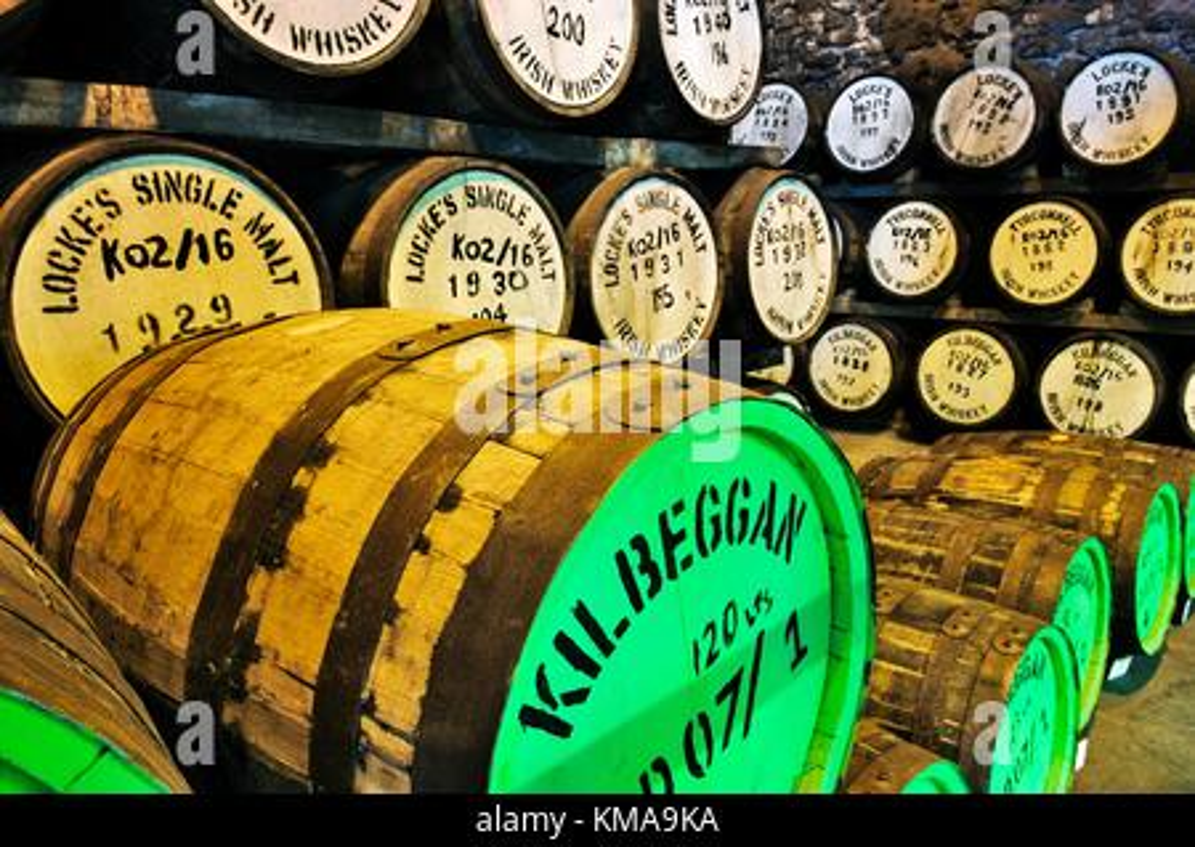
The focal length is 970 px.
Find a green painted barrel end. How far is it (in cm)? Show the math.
Position in the image: (702, 622)
Edges: (582, 789), (829, 442)
Apparent size = √((829 - 582)² + (789 - 442)²) = 426 px
Physical size ≈ 48.3 cm
Depth = focal length · physical size / apparent size = 970 · 48.3 / 426 = 110.0 cm
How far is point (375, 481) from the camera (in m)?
1.055
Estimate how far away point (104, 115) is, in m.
1.429
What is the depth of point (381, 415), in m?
1.117
